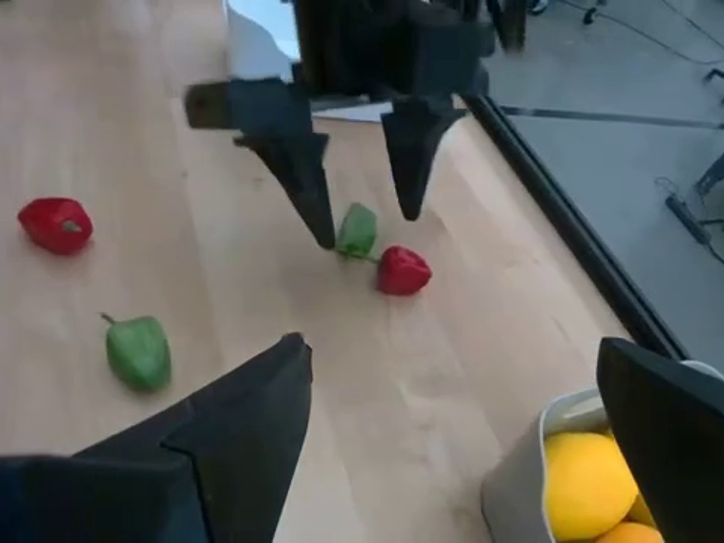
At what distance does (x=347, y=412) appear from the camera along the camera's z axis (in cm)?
27.5

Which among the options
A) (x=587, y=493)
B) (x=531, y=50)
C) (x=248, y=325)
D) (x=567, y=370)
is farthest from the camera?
(x=531, y=50)

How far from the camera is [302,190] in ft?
0.92

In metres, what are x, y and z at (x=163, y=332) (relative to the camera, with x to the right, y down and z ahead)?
(-0.101, 0.031, 0.262)

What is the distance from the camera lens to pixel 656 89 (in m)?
2.83

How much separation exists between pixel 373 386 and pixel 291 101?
162 mm

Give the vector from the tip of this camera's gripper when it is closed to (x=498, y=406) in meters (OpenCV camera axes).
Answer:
(0.064, 0.065, 0.192)

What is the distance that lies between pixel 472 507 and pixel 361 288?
0.15 m

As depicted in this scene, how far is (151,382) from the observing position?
0.25 meters

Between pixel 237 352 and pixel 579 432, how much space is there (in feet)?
0.63

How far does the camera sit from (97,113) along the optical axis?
379 millimetres

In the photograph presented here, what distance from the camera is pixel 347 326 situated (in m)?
0.31

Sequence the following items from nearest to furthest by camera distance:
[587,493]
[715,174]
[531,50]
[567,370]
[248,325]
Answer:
[587,493]
[248,325]
[567,370]
[715,174]
[531,50]

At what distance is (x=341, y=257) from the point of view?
34.8 cm

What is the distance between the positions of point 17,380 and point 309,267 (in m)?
0.16

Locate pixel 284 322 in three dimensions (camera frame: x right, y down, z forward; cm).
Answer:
(-4.6, 3.1, 30.4)

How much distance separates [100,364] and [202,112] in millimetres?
137

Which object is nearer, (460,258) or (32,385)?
(32,385)

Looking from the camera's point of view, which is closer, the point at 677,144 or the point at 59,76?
the point at 59,76

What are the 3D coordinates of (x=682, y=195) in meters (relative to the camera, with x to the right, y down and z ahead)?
(1.505, -0.359, 2.155)

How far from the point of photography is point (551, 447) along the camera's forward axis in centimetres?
23.8

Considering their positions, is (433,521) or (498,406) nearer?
(433,521)

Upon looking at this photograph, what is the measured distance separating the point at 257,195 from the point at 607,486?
11.32 inches

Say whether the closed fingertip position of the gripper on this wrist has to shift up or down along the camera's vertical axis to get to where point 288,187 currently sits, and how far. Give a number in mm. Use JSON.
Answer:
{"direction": "up", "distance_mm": 68}

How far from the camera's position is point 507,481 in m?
0.23

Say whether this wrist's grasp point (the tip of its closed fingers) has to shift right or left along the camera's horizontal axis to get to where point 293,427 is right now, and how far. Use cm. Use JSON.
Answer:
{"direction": "left", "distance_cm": 3.4}

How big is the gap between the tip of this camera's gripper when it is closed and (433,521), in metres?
0.18
